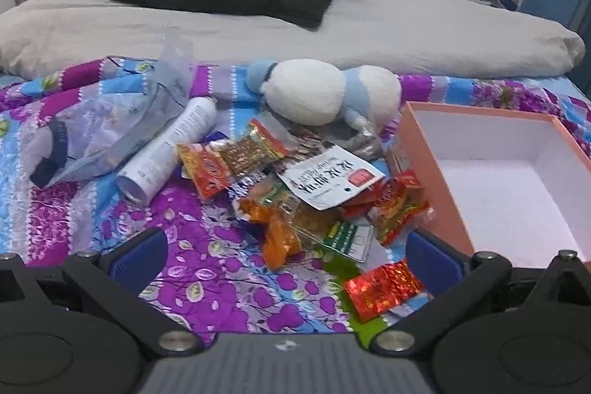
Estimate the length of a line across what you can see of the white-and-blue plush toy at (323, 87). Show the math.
Physical span ≈ 10.6 cm
Edge pixels: (319, 125), (326, 62)
Span in pixels = √((326 − 319)² + (125 − 62)²) = 63 px
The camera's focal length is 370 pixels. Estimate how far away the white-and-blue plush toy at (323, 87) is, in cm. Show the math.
Distance = focal length × physical span ÷ span in pixels = 370 × 10.6 ÷ 63 = 62.3 cm
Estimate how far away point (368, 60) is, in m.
0.741
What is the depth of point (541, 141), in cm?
60.0
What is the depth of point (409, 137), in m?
0.524
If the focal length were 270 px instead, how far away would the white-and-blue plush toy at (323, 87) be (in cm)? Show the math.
Distance = focal length × physical span ÷ span in pixels = 270 × 10.6 ÷ 63 = 45.4 cm
